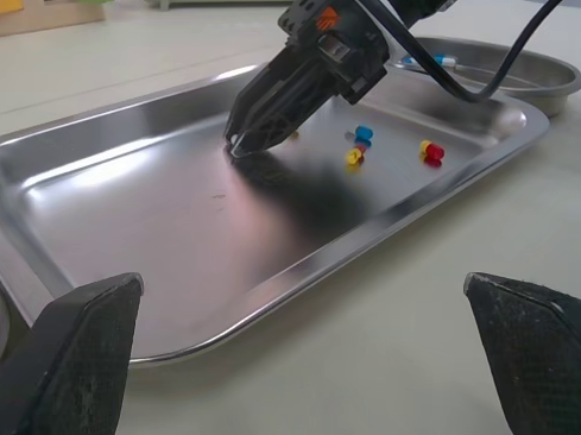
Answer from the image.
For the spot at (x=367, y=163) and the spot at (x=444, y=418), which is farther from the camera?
spot at (x=367, y=163)

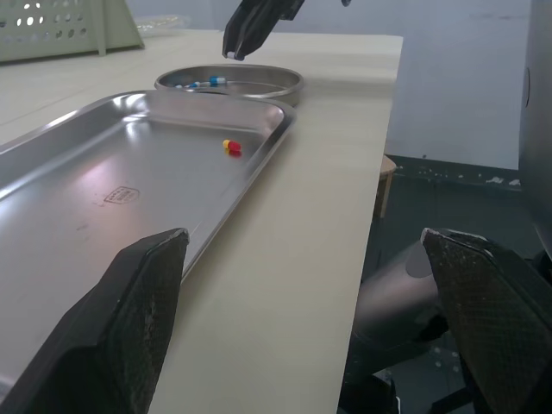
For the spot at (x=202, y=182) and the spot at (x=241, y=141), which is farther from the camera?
spot at (x=241, y=141)

